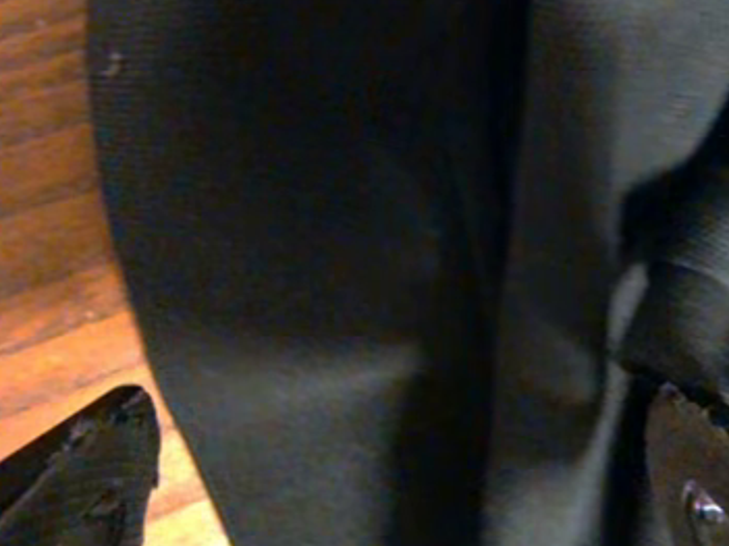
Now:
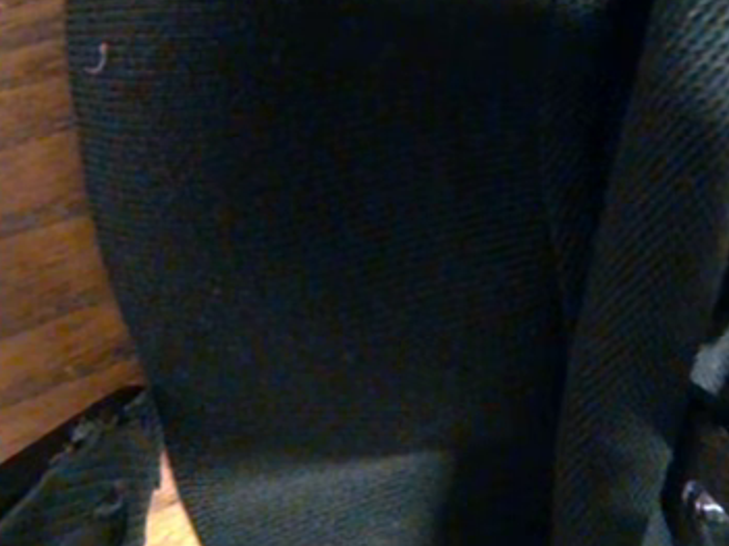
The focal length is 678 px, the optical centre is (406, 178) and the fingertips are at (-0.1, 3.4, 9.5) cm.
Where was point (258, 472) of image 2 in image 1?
[241, 395]
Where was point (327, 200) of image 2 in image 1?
[291, 173]
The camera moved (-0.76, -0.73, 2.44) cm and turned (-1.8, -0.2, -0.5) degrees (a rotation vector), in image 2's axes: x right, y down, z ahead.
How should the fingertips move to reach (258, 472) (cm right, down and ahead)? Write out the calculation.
In image 1: (241, 395)
Lens distortion: small
With the camera's turn undone = (241, 395) rotated by (1.8, 0.2, 0.5) degrees = (243, 370)
Shift in y = 370 - 472 = -102 px
Pixels from centre = 370 - 178 = 192 px
Depth = (focal length × move down - pixels from centre × move ahead) / shift = (678 × (-0.73) - 192 × 2.44) / (-102) = (-494.94 - 468.48) / (-102) = -963.42 / (-102) = 9.4 cm
Right of the camera = (x - centre x) × depth / focal length = (258 - 406) × 9.4 / 678 = -2.1 cm
Down from the camera = (y - centre y) × depth / focal length = (472 - 178) × 9.4 / 678 = 4.1 cm
Offset = (right, down, depth) - fingertips = (-2.1, 4.1, 9.4) - (-0.1, 3.4, 9.5) = (-2.0, 0.7, -0.1) cm
Is that point where the fingertips would close? yes
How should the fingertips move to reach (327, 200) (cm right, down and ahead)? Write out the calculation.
In image 1: (291, 173)
Lens distortion: small
With the camera's turn undone = (291, 173) rotated by (1.8, 0.2, 0.5) degrees = (293, 151)
Shift in y = 151 - 200 = -49 px
Pixels from centre = 151 - 178 = -27 px
Depth = (focal length × move down - pixels from centre × move ahead) / shift = (678 × (-0.73) - (-27) × 2.44) / (-49) = (-494.94 - (-65.88)) / (-49) = -429.06 / (-49) = 8.8 cm
Right of the camera = (x - centre x) × depth / focal length = (327 - 406) × 8.8 / 678 = -1.0 cm
Down from the camera = (y - centre y) × depth / focal length = (200 - 178) × 8.8 / 678 = 0.3 cm
Offset = (right, down, depth) - fingertips = (-1.0, 0.3, 8.8) - (-0.1, 3.4, 9.5) = (-0.9, -3.1, -0.7) cm
Is that point where the fingertips would close? no
